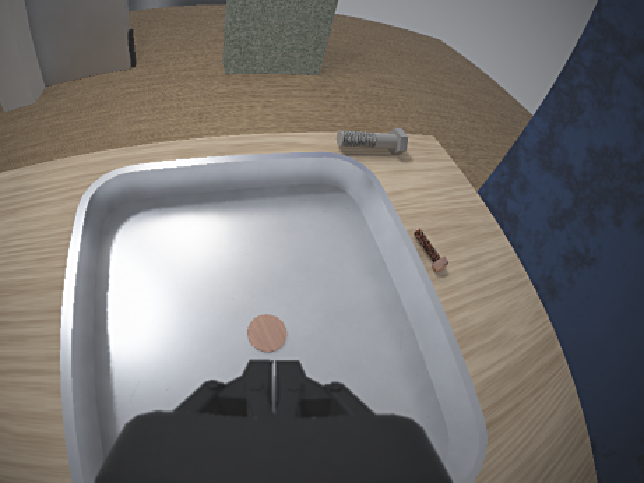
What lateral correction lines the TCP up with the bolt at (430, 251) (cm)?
Right: 12.3 centimeters
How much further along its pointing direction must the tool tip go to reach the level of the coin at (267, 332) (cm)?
4.9 centimeters
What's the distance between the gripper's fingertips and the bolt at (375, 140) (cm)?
23.8 centimeters
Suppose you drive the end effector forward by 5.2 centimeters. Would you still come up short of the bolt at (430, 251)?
Yes
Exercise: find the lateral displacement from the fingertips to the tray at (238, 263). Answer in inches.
Left: 0.9 inches
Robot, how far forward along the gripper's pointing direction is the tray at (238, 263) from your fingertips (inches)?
3.2 inches
